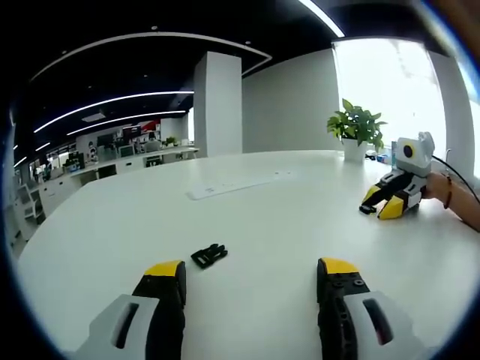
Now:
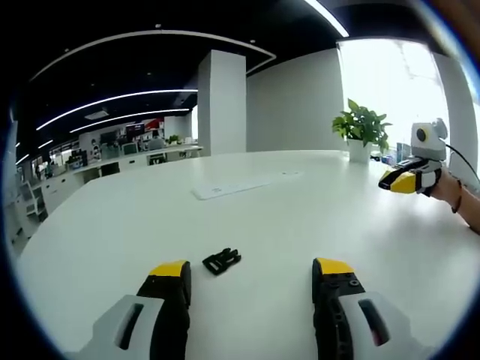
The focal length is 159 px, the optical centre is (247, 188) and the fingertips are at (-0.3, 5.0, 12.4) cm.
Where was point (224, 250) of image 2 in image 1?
[212, 245]
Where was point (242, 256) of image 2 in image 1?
[229, 252]
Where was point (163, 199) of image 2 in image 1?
[158, 200]
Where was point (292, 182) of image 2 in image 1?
[287, 182]
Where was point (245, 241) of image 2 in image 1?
[236, 238]
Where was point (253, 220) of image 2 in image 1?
[245, 218]
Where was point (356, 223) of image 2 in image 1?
[353, 223]
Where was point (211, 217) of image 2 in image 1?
[204, 216]
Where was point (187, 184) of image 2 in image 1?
[183, 185]
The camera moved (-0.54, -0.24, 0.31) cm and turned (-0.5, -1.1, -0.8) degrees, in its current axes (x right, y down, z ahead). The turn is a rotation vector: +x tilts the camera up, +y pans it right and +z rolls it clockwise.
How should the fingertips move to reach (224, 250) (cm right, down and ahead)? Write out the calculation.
In image 1: (212, 245)
Lens distortion: small
With the camera's turn undone = (212, 245) rotated by (0.5, 1.1, 0.8) degrees = (215, 243)
Shift in x = 215 − 224 = -9 px, too small to triangulate
Depth ≈ 13.7 cm
Right of the camera ≈ -2.1 cm
Down from the camera ≈ 5.7 cm
From the fingertips = (right, down, depth) − fingertips = (-2.1, 5.7, 13.7) − (-0.3, 5.0, 12.4) = (-1.8, 0.7, 1.3) cm
Is that point where the fingertips would close? maybe
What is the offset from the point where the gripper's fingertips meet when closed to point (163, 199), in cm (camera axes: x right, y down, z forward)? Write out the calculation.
In image 1: (158, 200)
Lens distortion: too large to triangulate
Depth ≈ 26.1 cm
Right of the camera ≈ -15.4 cm
Down from the camera ≈ 2.1 cm
From the fingertips = (right, down, depth) − fingertips = (-15.4, 2.1, 26.1) − (-0.3, 5.0, 12.4) = (-15.1, -2.9, 13.7) cm
Is that point where the fingertips would close? no
